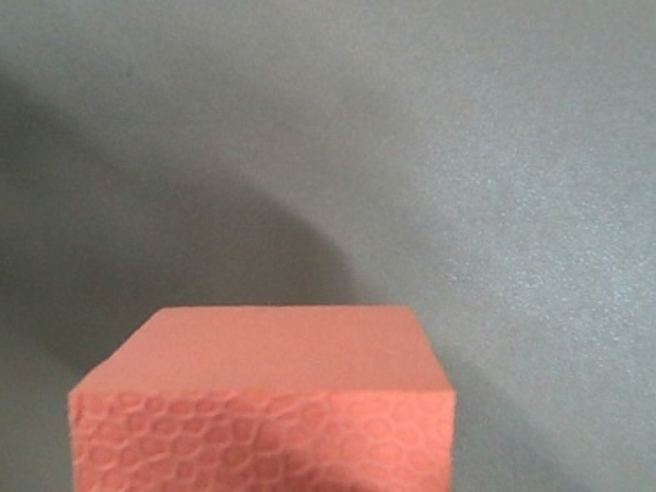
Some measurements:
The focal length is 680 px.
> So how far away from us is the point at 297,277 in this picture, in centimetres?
21.2 centimeters.
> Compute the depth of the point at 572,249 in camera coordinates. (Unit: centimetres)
20.6 centimeters.
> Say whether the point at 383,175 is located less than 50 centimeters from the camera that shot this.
Yes.
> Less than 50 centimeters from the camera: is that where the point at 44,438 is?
Yes.
